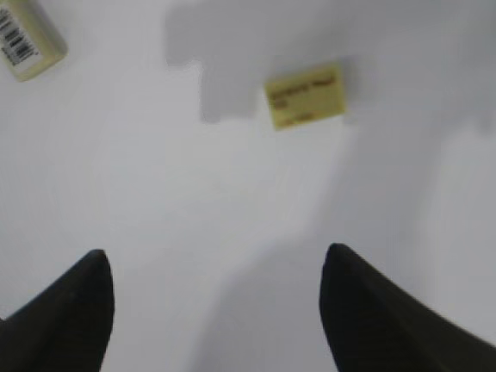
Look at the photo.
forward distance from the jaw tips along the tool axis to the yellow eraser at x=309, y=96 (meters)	0.080
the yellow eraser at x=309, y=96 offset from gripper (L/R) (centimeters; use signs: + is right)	+4.1
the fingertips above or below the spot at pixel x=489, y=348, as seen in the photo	above
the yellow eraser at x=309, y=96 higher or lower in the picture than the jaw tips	higher
